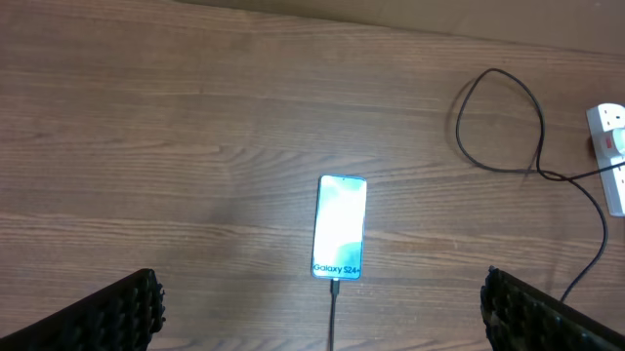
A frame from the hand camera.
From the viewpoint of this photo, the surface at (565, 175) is 57.2 centimeters away.
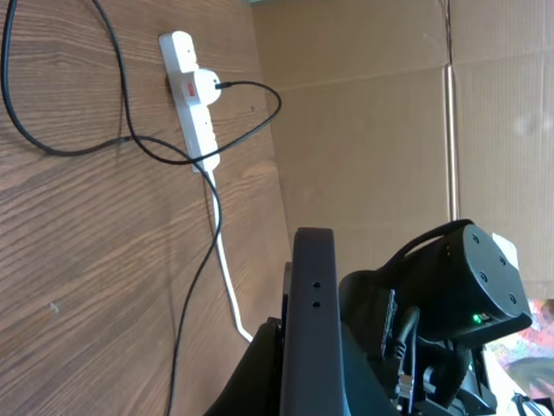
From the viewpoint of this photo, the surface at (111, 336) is 42.6 centimeters away.
